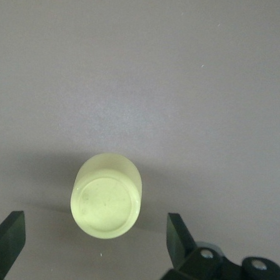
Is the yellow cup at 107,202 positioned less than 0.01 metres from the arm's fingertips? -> no
